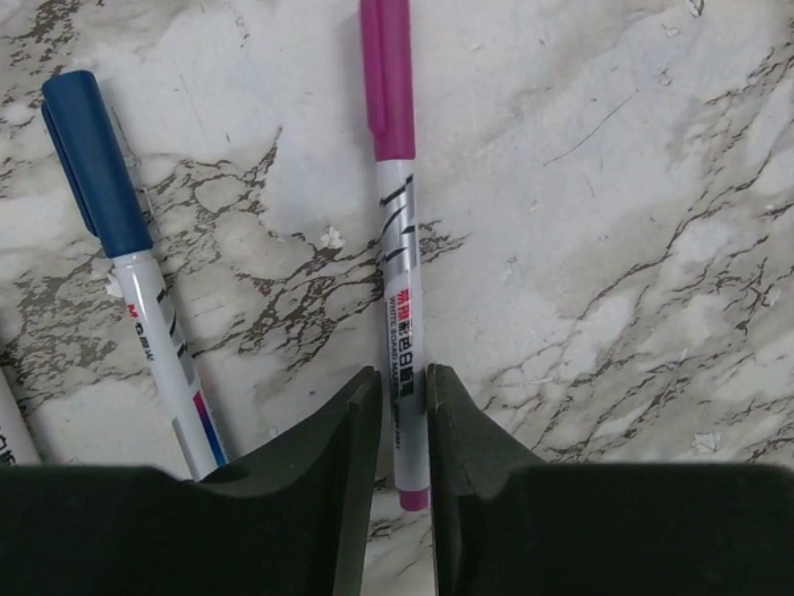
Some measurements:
Prompt: If you ran np.fliplr on the photo, which side would the pen located at x=81, y=130 appear on, left or right?
Response: Right

Prompt: Wedging a spacer between the pen located at x=81, y=130 and the magenta cap located at x=386, y=11, should it be placed just right or left of the pen located at x=81, y=130 in the image?
Response: Right

Prompt: Scanning this photo from top to bottom, which do you reach first, the pen located at x=81, y=130 or the magenta cap located at x=386, y=11?
Response: The magenta cap

